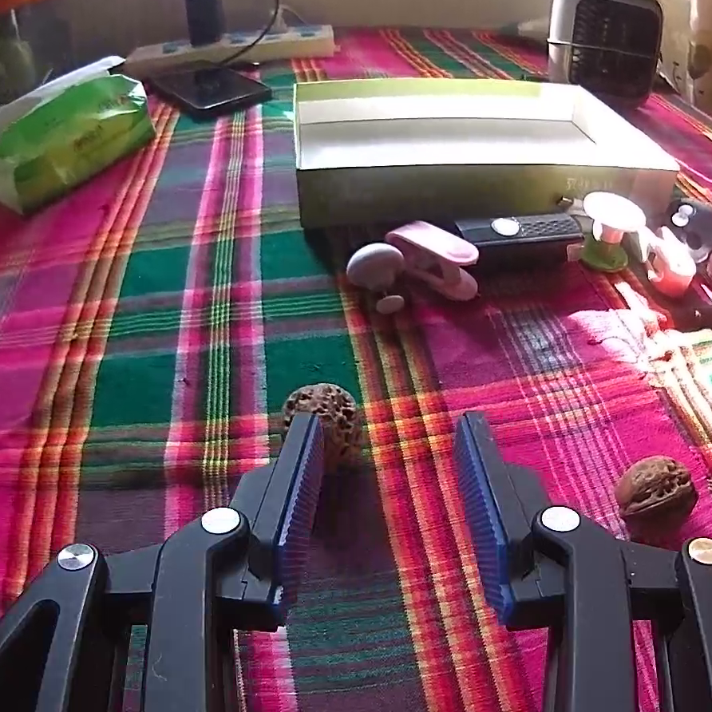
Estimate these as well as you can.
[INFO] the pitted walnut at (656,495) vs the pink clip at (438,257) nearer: pitted walnut
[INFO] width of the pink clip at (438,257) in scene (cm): 2.6
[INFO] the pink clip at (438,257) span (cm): 4.6
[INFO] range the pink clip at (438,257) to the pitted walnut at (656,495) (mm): 138
